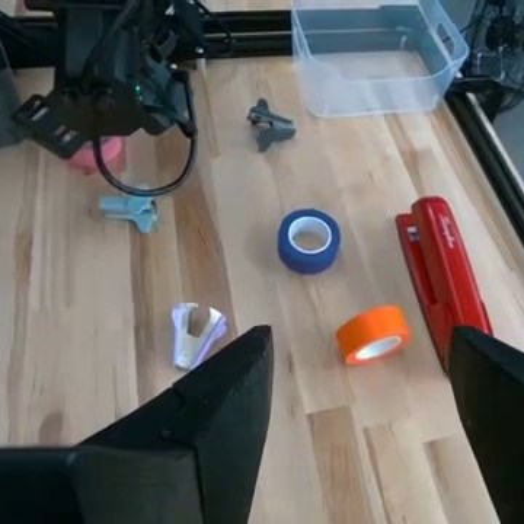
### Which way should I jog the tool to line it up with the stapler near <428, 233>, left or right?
right

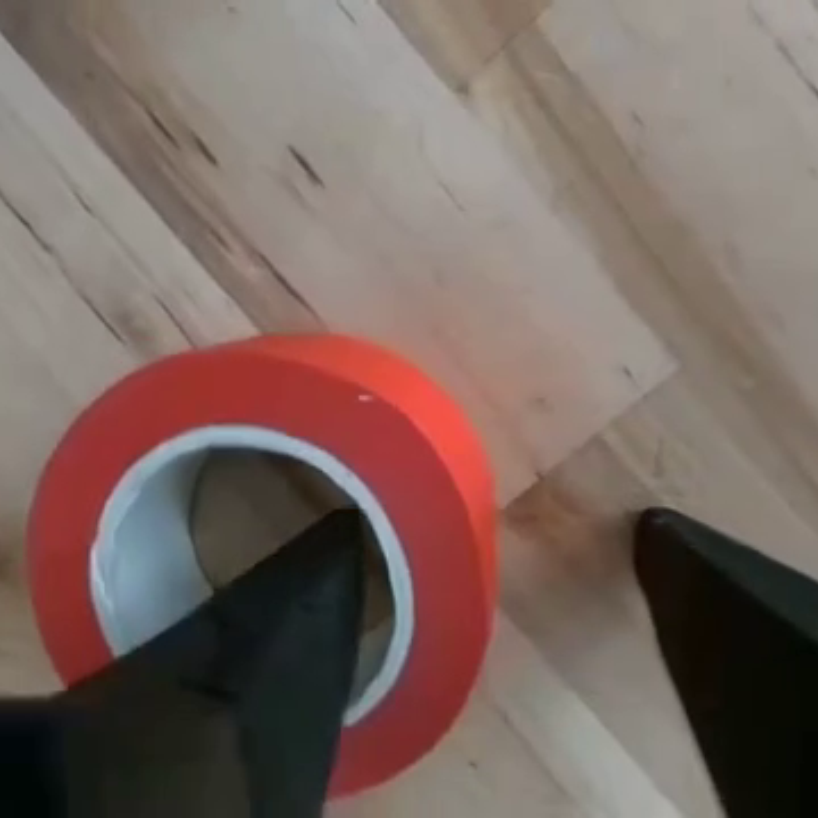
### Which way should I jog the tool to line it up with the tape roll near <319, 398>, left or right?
left

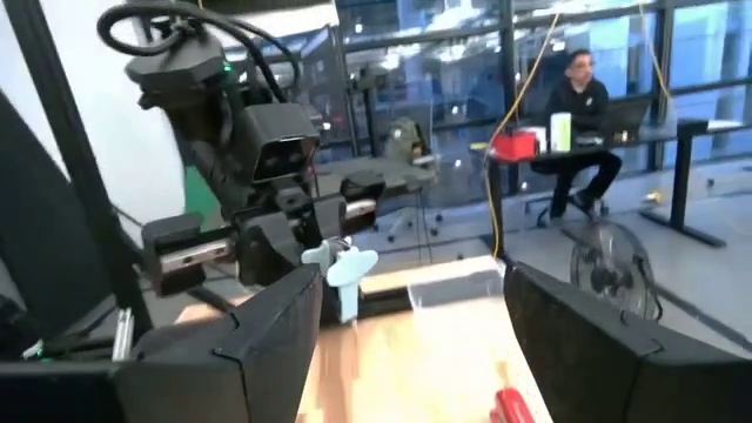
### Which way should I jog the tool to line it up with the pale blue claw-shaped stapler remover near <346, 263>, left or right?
left

